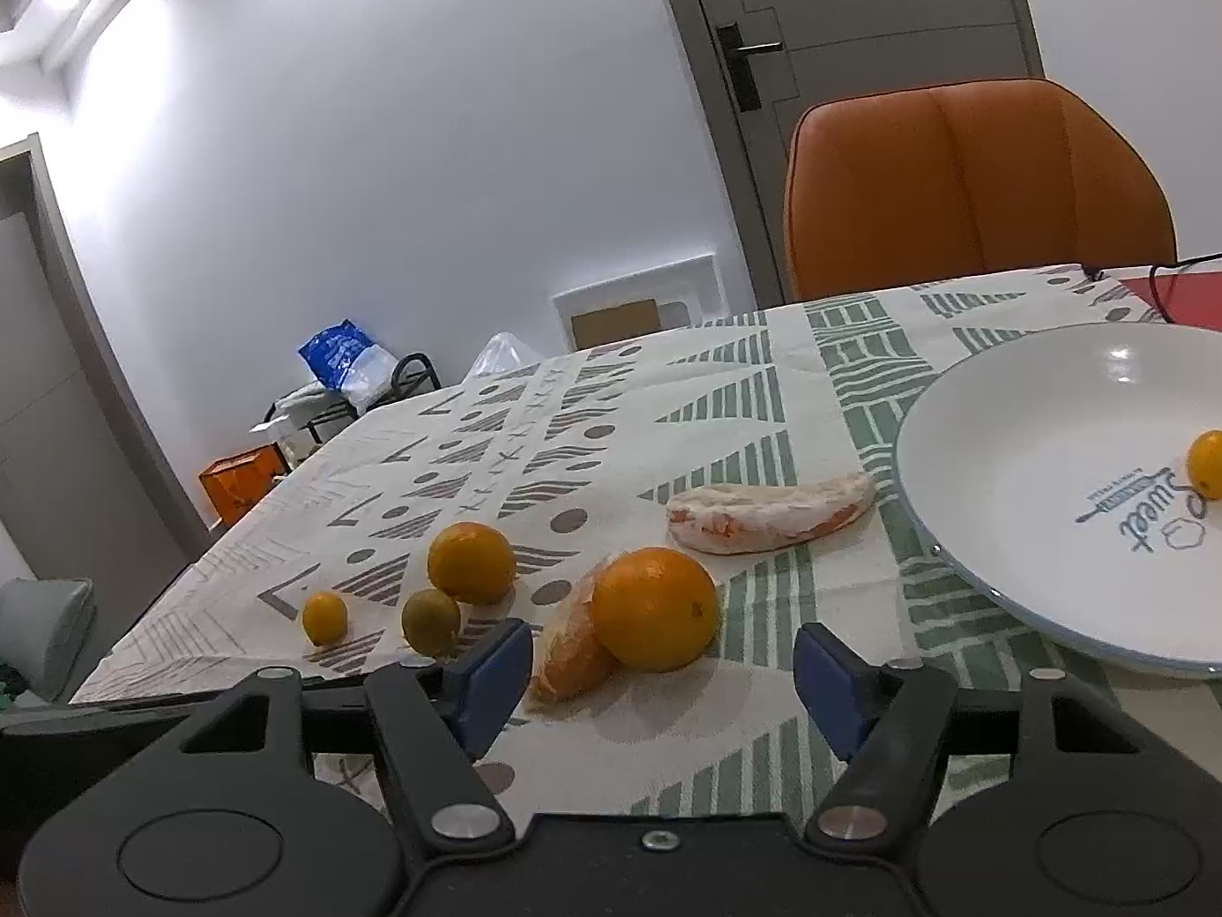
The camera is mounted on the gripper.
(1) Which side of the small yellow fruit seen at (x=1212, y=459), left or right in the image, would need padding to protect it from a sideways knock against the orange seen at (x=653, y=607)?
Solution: Left.
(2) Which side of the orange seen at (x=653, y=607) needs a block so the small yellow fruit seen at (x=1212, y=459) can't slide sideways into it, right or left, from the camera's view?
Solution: Right.
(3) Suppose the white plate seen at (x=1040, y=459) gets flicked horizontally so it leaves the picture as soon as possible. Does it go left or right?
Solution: Right.
